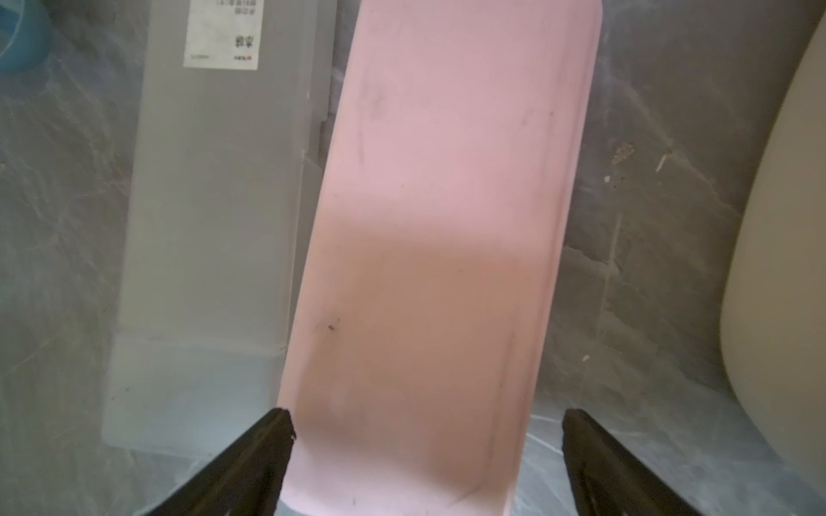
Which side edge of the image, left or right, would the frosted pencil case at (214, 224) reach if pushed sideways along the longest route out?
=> right
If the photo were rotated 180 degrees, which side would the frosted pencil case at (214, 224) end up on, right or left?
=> right
